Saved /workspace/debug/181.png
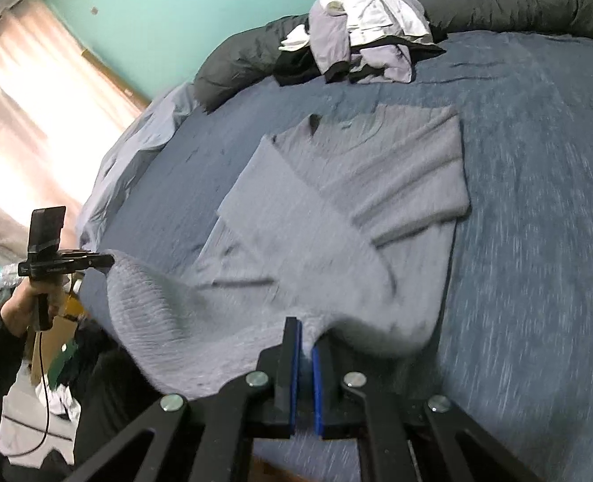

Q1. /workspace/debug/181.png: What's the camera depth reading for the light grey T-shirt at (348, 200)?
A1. 0.390 meters

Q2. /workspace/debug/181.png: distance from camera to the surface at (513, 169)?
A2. 0.282 meters

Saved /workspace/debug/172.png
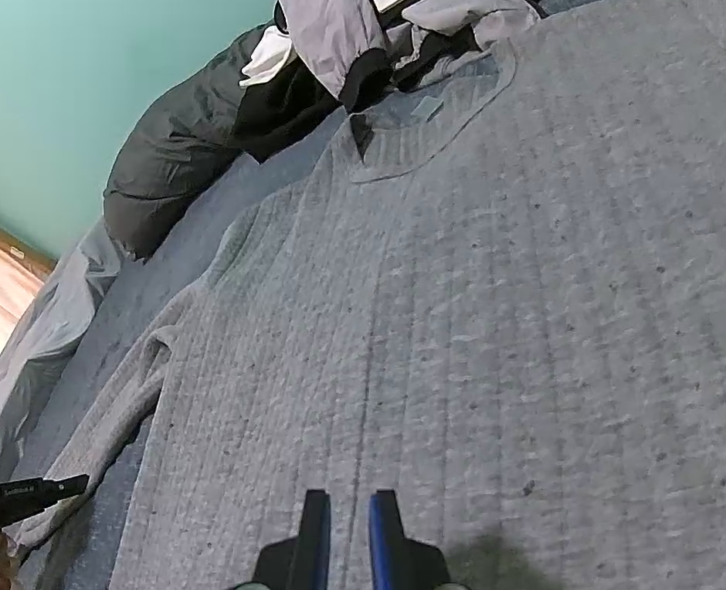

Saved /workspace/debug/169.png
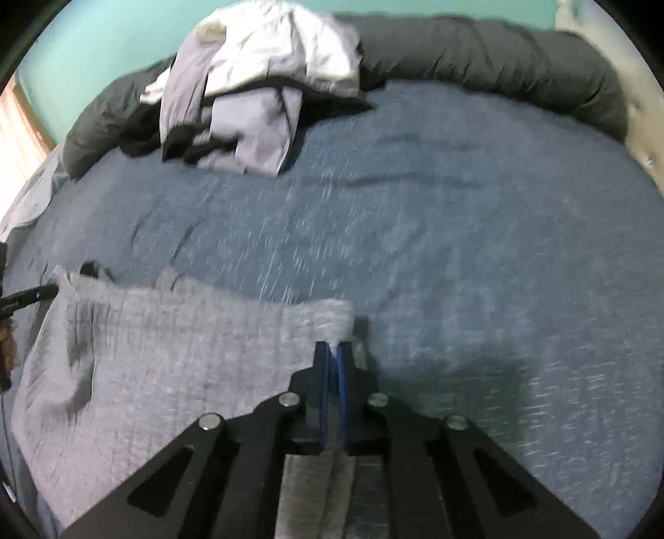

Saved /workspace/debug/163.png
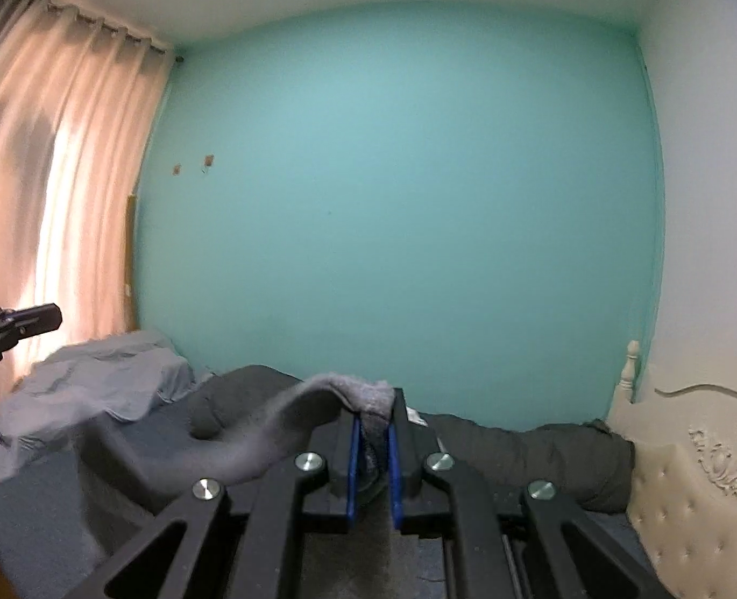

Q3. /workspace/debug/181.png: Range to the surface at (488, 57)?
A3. 0.436 meters

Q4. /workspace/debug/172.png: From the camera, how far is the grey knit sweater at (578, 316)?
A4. 0.158 meters

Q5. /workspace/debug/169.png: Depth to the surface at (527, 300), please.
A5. 0.144 meters

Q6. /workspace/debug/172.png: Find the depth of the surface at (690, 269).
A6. 0.136 meters

